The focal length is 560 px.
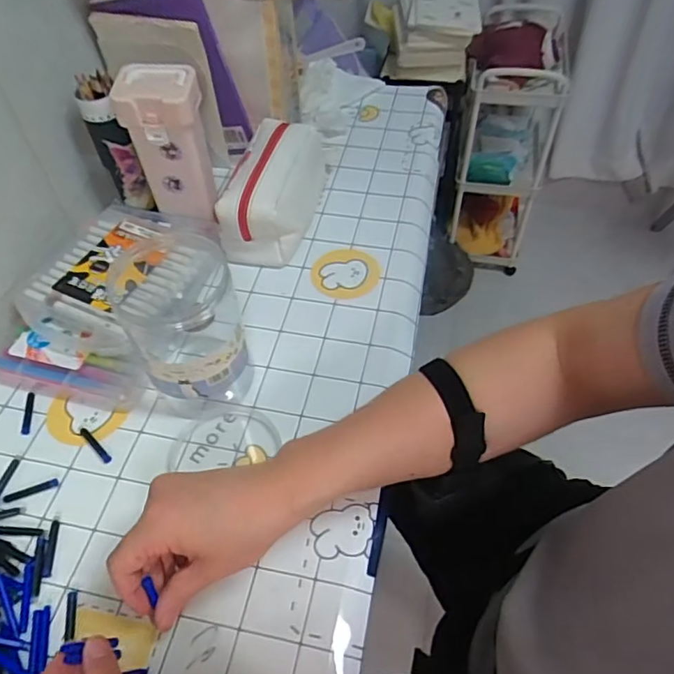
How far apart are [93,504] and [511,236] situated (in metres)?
1.58

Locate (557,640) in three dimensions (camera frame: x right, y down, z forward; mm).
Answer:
(151, 208, 373)

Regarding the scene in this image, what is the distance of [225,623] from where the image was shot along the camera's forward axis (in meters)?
0.42

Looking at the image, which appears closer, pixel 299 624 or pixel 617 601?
pixel 617 601

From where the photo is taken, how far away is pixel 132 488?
19.59 inches

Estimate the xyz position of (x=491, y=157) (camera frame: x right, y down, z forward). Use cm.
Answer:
(42.0, -48.7, 154.8)

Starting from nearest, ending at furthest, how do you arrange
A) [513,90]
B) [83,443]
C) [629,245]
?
[83,443]
[513,90]
[629,245]

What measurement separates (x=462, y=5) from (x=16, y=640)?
4.782ft

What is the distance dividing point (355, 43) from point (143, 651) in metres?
0.74

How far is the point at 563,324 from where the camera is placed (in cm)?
42.8

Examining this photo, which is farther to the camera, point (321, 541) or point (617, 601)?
point (321, 541)

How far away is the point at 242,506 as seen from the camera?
37.6 cm

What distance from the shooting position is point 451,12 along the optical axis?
1325mm

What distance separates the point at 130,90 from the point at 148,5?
12.7cm

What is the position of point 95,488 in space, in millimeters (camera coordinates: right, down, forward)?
(-219, 137, 497)

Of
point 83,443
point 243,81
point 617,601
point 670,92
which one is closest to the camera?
point 617,601

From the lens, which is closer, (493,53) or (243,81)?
(243,81)

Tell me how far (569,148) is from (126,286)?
170.3cm

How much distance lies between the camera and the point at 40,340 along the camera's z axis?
0.57 m

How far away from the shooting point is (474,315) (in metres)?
1.96

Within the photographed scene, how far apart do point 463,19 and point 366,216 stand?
2.753 ft

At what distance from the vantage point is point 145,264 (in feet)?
1.98

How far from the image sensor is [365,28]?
149.7cm
